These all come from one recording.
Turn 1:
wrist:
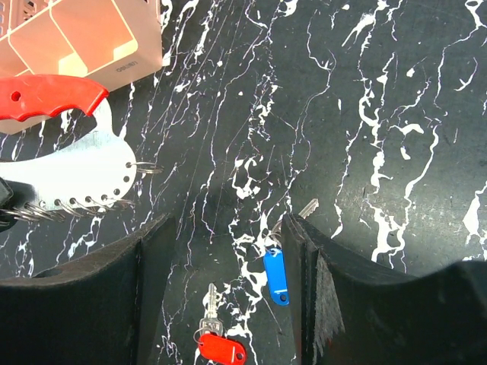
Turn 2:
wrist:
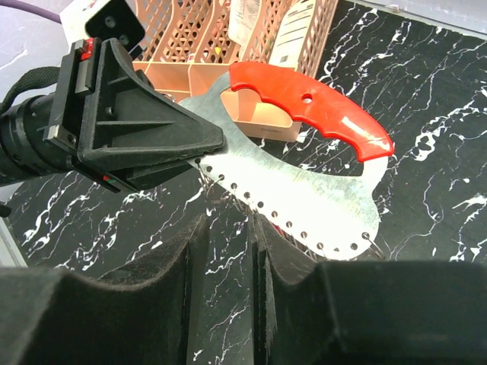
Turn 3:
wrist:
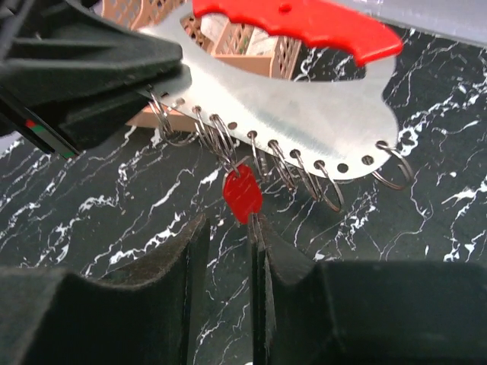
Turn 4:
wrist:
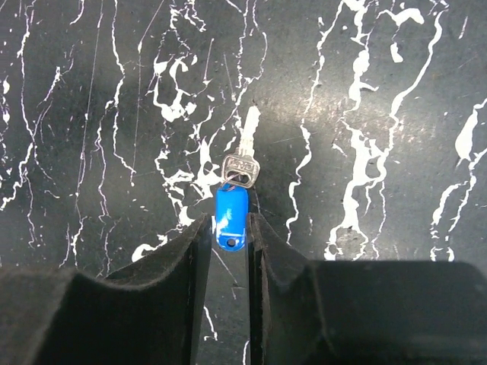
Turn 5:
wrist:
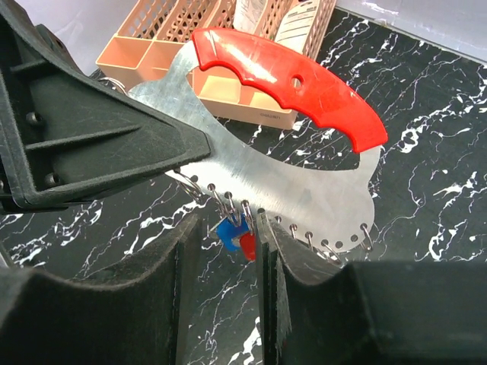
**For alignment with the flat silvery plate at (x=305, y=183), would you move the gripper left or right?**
right

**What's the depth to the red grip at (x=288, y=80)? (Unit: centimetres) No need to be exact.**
15

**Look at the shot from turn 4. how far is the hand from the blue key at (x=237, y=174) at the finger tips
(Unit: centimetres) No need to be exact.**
6

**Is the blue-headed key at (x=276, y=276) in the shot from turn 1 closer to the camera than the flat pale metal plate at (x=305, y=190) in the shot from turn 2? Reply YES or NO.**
NO.

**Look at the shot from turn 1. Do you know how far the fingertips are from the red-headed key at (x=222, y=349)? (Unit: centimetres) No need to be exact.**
18

